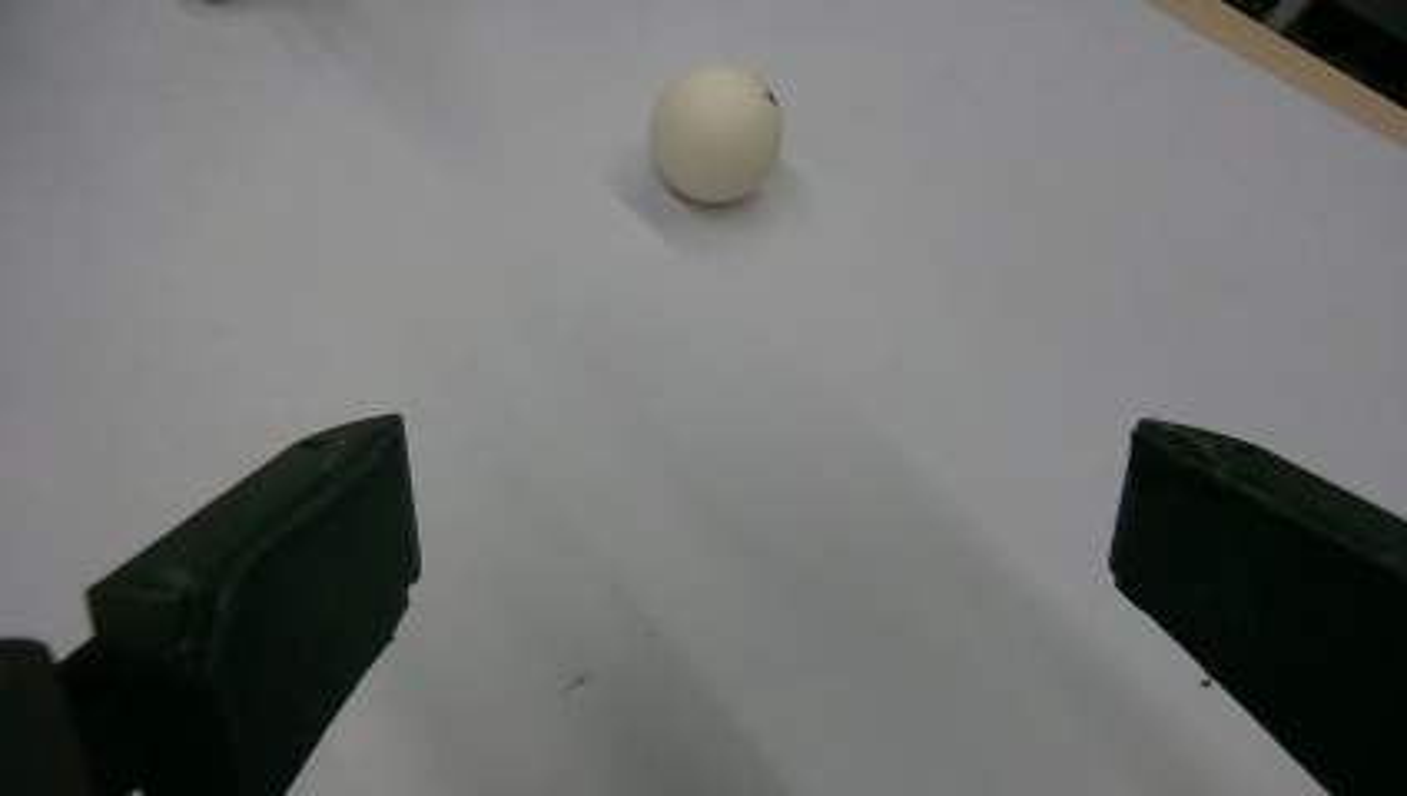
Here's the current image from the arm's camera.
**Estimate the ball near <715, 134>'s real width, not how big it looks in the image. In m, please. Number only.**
0.037

